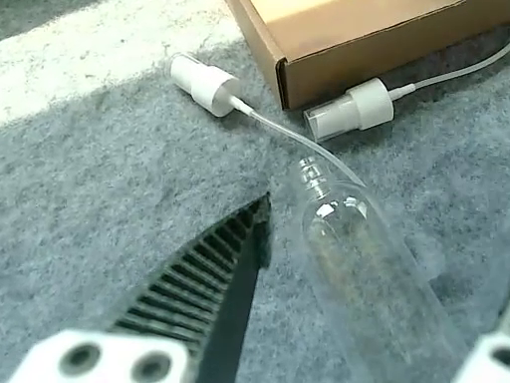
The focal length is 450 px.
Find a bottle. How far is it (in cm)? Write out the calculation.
Position in the image: (392, 328)
Opposite edges: (320, 304), (408, 250)
Apparent span = √((408 - 320)² + (304 - 250)²) = 103 px
True span ≈ 4.7 cm
Distance from the camera = focal length · true span / apparent span = 450 · 4.7 / 103 = 20.5 cm
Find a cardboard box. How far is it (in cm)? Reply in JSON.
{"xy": [328, 19], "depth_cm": 27.2}
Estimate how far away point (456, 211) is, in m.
0.211
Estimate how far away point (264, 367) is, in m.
0.188
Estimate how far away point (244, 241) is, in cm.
11.6
